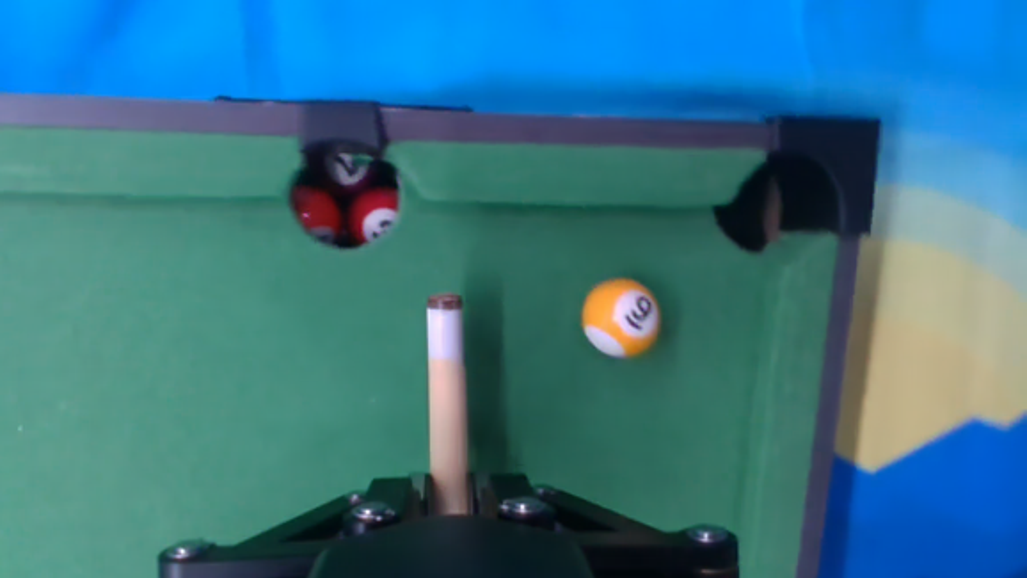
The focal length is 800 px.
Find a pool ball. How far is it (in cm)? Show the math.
Location: (622, 310)
Endpoints: (581, 318), (658, 318)
Size in the image = 658 - 581 = 77 px
Physical size ≈ 2.5 cm
Depth = focal length * physical size / size in the image = 800 * 2.5 / 77 = 26.0 cm
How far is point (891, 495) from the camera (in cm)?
38.1
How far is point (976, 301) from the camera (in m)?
0.37
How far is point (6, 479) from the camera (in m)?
0.26
